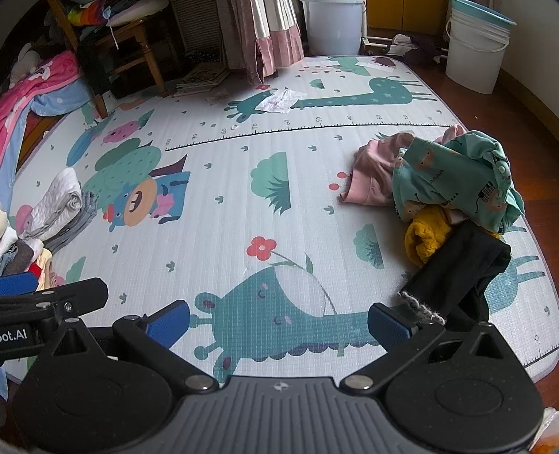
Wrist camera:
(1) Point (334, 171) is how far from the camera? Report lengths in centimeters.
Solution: Its depth is about 66.3 centimeters.
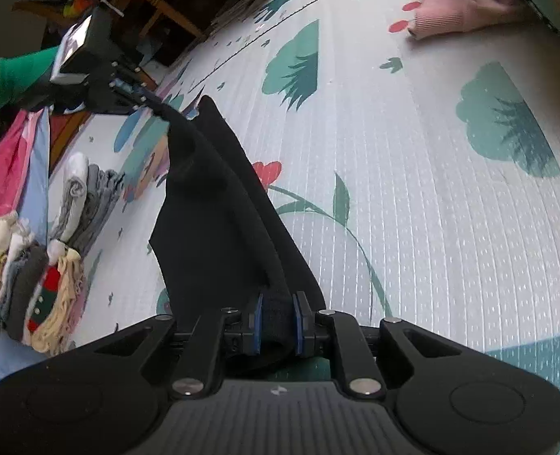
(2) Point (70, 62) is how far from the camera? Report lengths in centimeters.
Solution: Its depth is about 21.4 centimeters.
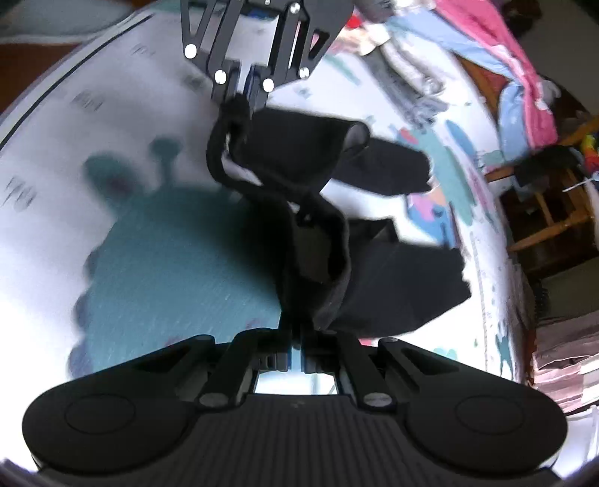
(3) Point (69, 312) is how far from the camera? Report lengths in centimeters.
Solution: Its depth is about 12.2 centimeters.
